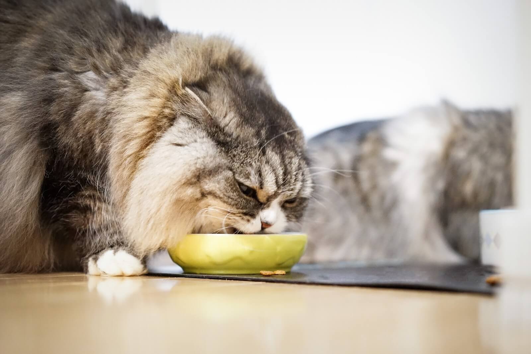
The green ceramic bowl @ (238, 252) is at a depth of 0.654 m.
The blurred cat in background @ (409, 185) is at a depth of 0.891 m.
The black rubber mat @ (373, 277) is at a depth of 0.614 m.
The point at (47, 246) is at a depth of 0.721 m.
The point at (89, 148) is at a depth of 0.686 m.
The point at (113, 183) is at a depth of 0.686 m.
